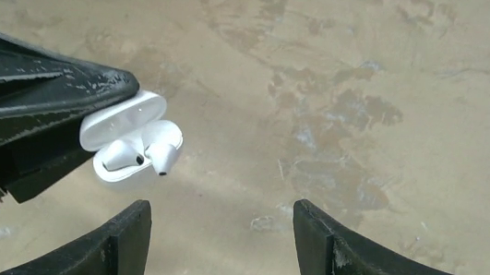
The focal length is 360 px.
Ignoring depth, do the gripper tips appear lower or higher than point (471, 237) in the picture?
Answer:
Higher
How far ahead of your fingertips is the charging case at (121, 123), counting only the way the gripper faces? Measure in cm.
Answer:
Approximately 4.7 centimeters
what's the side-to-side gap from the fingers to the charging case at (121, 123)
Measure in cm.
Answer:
Left by 4.9 centimeters
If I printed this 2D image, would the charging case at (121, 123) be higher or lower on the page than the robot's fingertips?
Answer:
Higher
